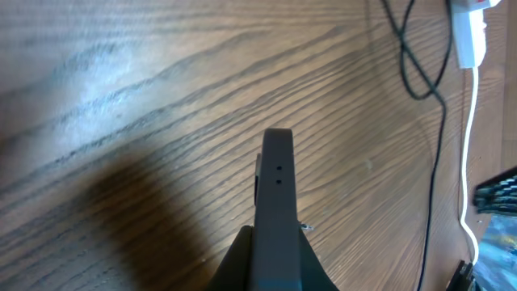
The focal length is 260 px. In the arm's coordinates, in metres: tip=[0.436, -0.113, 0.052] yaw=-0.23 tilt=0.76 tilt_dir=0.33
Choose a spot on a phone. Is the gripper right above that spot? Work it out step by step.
Phone: pixel (276, 203)
Where the gripper would land: (184, 199)
Gap right in the image ≈ -0.001 m
Gap up in the image ≈ 0.017 m
Image right, in the arm's axes = (cos(yaw), sin(yaw)) = (cos(-0.23), sin(-0.23)) = (0.974, -0.228)
Image up, in the arm's axes = (-sin(yaw), cos(yaw)) = (0.228, 0.974)
Move = gap right * image right + gap up * image up = -0.001 * (0.974, -0.228) + 0.017 * (0.228, 0.974) = (0.003, 0.017) m
Goal = tip + move = (0.436, -0.113) + (0.003, 0.017) = (0.439, -0.096) m
Distance to move = sqrt(0.003^2 + 0.017^2) = 0.017 m
Lined up (within 0.02 m)? 0.017 < 0.02, so yes
